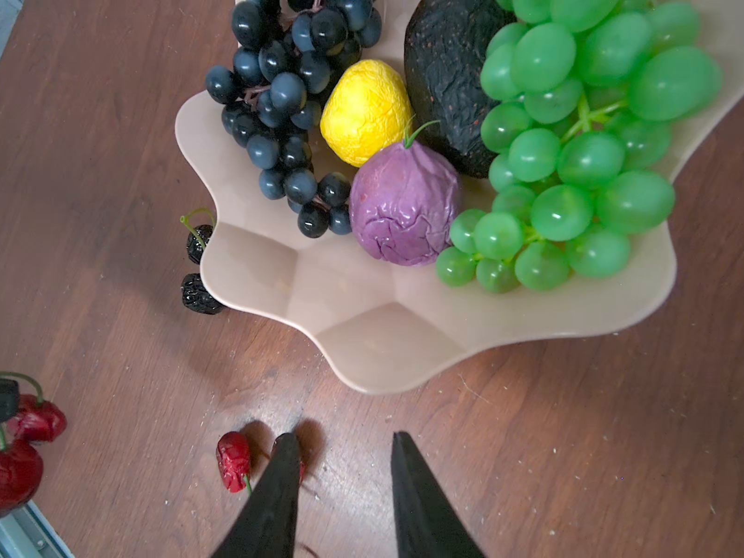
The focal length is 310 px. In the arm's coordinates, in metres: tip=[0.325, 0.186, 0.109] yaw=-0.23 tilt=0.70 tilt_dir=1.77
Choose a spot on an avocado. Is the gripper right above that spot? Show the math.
Avocado: at (446, 82)
Going straight down, the gripper lands at: (399, 388)
Offset right in the image ≈ 0.035 m
Offset up in the image ≈ 0.142 m
Image right, in the arm's axes = (cos(yaw), sin(yaw)) = (cos(-0.23), sin(-0.23)) = (0.974, -0.228)
Image up, in the arm's axes = (-sin(yaw), cos(yaw)) = (0.228, 0.974)
Move = offset right × image right + offset up × image up = 0.035 × (0.974, -0.228) + 0.142 × (0.228, 0.974) = (0.066, 0.130) m
Goal = tip + move = (0.325, 0.186) + (0.066, 0.130) = (0.391, 0.316) m
Distance to move = √(0.066² + 0.130²) = 0.146 m
Lined up (within 0.02 m)? 0.146 ≥ 0.02, so no
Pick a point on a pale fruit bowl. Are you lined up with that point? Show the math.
Pale fruit bowl: at (390, 348)
Going straight down, the gripper lands at: (399, 388)
Offset right in the image ≈ 0.005 m (as if seen from straight overhead; perspective puts the point's pixel left of the landing spot)
Offset up in the image ≈ 0.026 m
Image right, in the arm's axes = (cos(yaw), sin(yaw)) = (cos(-0.23), sin(-0.23)) = (0.974, -0.228)
Image up, in the arm's axes = (-sin(yaw), cos(yaw)) = (0.228, 0.974)
Move = offset right × image right + offset up × image up = 0.005 × (0.974, -0.228) + 0.026 × (0.228, 0.974) = (0.011, 0.024) m
Goal = tip + move = (0.325, 0.186) + (0.011, 0.024) = (0.336, 0.210) m
Distance to move = √(0.011² + 0.024²) = 0.026 m
Lined up (within 0.02 m)? 0.026 ≥ 0.02, so no
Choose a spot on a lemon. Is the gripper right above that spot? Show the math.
Lemon: at (366, 110)
Going straight down, the gripper lands at: (399, 388)
Offset right in the image ≈ -0.005 m
Offset up in the image ≈ 0.139 m
Image right, in the arm's axes = (cos(yaw), sin(yaw)) = (cos(-0.23), sin(-0.23)) = (0.974, -0.228)
Image up, in the arm's axes = (-sin(yaw), cos(yaw)) = (0.228, 0.974)
Move = offset right × image right + offset up × image up = -0.005 × (0.974, -0.228) + 0.139 × (0.228, 0.974) = (0.027, 0.137) m
Goal = tip + move = (0.325, 0.186) + (0.027, 0.137) = (0.352, 0.323) m
Distance to move = √(0.027² + 0.137²) = 0.140 m
Lined up (within 0.02 m)? 0.140 ≥ 0.02, so no
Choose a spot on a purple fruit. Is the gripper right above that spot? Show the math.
Purple fruit: at (404, 207)
Going straight down, the gripper lands at: (399, 388)
Offset right in the image ≈ 0.014 m
Offset up in the image ≈ 0.085 m
Image right, in the arm's axes = (cos(yaw), sin(yaw)) = (cos(-0.23), sin(-0.23)) = (0.974, -0.228)
Image up, in the arm's axes = (-sin(yaw), cos(yaw)) = (0.228, 0.974)
Move = offset right × image right + offset up × image up = 0.014 × (0.974, -0.228) + 0.085 × (0.228, 0.974) = (0.033, 0.080) m
Goal = tip + move = (0.325, 0.186) + (0.033, 0.080) = (0.358, 0.266) m
Distance to move = √(0.033² + 0.080²) = 0.087 m
Lined up (within 0.02 m)? 0.087 ≥ 0.02, so no
